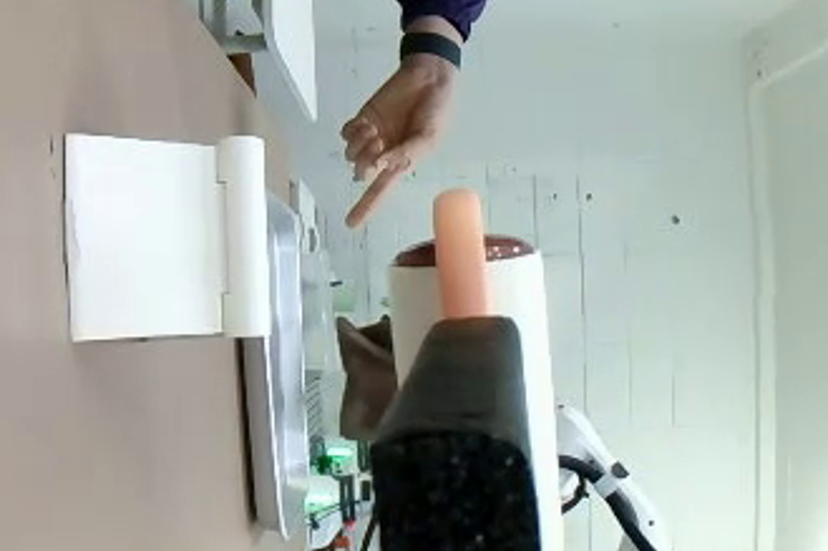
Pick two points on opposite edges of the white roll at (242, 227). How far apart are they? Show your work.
True span ≈ 10.6 cm
Endpoints: (240, 136), (246, 335)
Span in the image = √((246 − 240)² + (335 − 136)²) = 199 px
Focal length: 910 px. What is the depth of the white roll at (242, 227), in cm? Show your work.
Depth = focal length × true span / span in the image = 910 × 10.6 / 199 = 48.5 cm
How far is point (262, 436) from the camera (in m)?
0.872
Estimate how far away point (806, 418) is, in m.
3.701
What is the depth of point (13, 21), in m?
0.349
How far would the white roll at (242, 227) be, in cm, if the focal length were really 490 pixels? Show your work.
Depth = focal length × true span / span in the image = 490 × 10.6 / 199 = 26.1 cm
